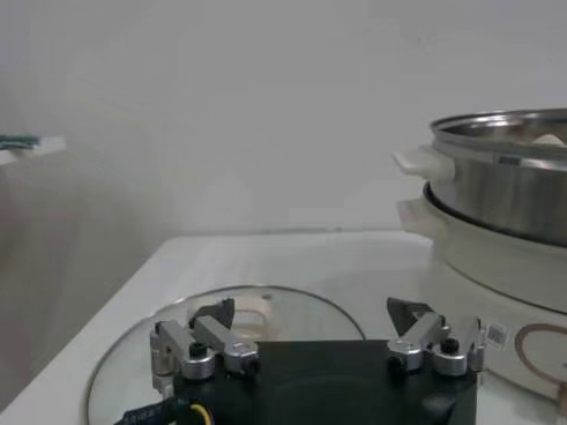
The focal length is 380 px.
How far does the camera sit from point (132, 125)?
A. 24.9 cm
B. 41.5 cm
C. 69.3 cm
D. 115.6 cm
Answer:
C
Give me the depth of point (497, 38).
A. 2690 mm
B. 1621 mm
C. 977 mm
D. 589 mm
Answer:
D
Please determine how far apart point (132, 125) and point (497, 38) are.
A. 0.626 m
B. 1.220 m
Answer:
A
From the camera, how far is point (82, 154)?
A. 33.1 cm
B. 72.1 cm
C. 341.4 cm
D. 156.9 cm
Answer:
B
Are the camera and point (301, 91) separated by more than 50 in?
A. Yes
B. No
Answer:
B
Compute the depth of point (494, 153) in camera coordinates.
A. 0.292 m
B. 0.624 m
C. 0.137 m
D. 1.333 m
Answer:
A
